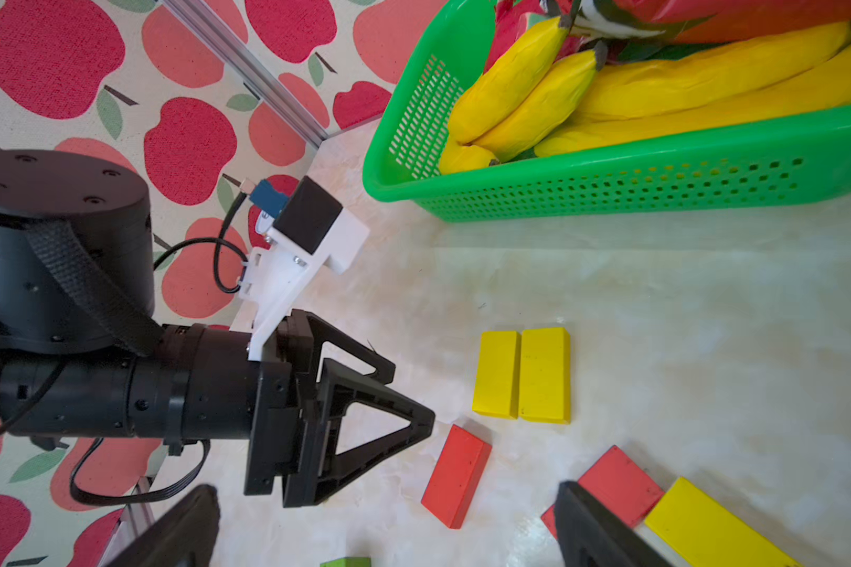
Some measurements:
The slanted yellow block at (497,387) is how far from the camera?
Around 26.4 centimeters

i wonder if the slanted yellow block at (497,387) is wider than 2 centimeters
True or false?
True

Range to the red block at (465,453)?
Around 26.0 centimeters

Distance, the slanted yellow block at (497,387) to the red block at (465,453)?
Around 5.1 centimeters

